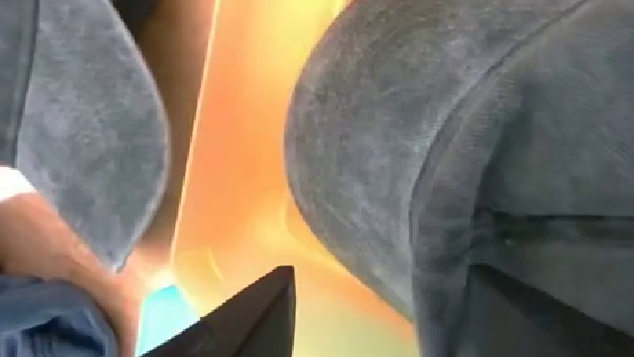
closer one? the spot at pixel [538, 279] / the spot at pixel [65, 235]
The spot at pixel [538, 279]
How far apart, point to point, are the spot at pixel [312, 261] and the spot at pixel [26, 325]? Round it.
8 inches
I need to know: is the spot at pixel [450, 348] over 1.9 inches from the camera? Write 1 for yes and 0 for no.
1
